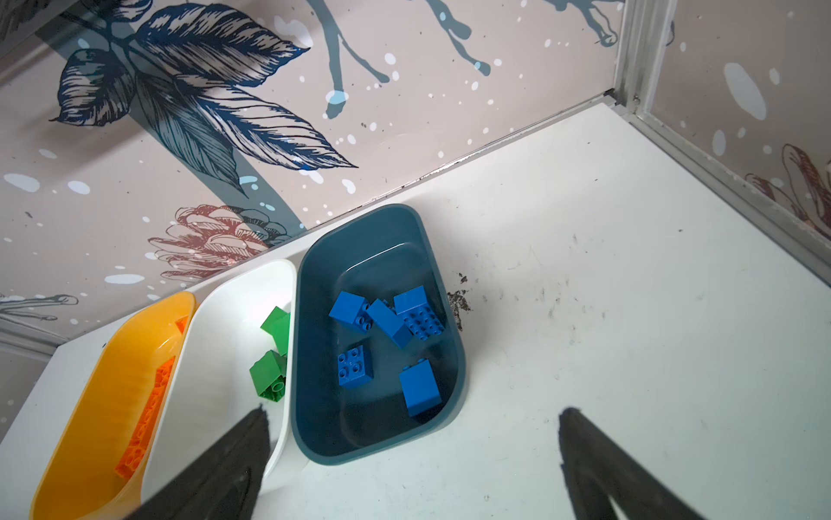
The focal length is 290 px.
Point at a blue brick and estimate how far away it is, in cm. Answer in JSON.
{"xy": [422, 398], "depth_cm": 25.7}
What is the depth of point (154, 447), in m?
0.292
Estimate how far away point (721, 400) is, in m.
0.214
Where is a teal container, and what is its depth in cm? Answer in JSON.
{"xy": [373, 258], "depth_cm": 40.6}
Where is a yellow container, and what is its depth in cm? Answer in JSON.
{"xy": [82, 490], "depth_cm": 34.5}
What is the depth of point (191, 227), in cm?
51.2
